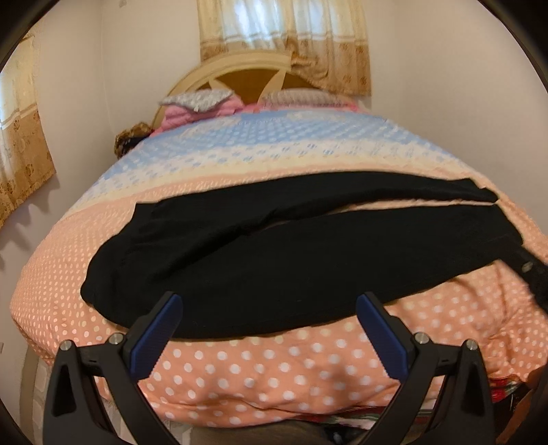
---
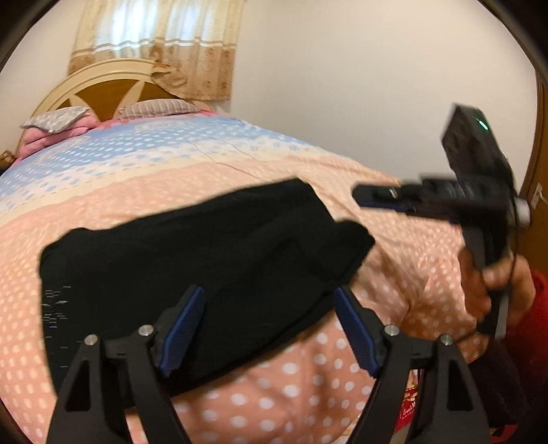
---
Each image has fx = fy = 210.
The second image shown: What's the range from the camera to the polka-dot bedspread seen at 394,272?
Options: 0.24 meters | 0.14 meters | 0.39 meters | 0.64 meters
0.24 meters
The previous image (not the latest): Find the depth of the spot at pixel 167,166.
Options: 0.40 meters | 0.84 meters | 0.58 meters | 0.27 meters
0.58 meters
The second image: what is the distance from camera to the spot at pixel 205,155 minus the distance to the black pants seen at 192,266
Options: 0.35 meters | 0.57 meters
0.35 meters
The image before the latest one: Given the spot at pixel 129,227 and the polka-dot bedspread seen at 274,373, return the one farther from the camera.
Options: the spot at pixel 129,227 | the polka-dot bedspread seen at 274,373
the spot at pixel 129,227
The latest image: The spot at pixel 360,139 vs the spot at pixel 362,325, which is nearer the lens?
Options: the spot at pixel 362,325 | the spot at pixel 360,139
the spot at pixel 362,325
